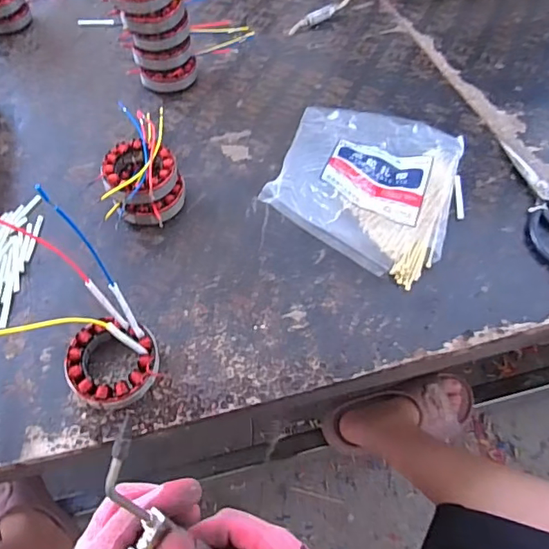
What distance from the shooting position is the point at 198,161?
2.056ft

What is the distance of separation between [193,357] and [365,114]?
0.418m

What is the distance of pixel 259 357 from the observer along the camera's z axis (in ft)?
1.615

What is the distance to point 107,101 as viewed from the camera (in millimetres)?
684

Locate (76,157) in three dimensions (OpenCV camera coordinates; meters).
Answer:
(-0.277, -0.164, 0.631)

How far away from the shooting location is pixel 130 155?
556 mm

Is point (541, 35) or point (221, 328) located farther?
point (541, 35)

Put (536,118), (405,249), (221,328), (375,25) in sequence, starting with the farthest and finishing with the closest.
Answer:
1. (375,25)
2. (536,118)
3. (405,249)
4. (221,328)

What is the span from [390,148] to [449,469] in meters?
0.401

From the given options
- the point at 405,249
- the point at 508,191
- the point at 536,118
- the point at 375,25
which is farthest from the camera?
the point at 375,25

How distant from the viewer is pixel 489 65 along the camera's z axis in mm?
750

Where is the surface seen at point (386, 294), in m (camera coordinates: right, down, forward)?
(0.114, 0.019, 0.540)

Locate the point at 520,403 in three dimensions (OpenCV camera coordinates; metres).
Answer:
(0.478, 0.253, 1.076)

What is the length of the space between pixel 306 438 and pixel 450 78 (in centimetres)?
60.4

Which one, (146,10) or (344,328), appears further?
(146,10)

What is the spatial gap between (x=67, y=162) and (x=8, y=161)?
8.2 cm

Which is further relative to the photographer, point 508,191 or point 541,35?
point 541,35

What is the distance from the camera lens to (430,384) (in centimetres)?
85.5

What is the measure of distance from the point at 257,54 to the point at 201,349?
1.643ft

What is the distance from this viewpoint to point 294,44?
2.517 ft

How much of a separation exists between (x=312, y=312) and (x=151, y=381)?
181 mm

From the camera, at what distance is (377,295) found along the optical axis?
0.538m

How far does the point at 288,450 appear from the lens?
845mm
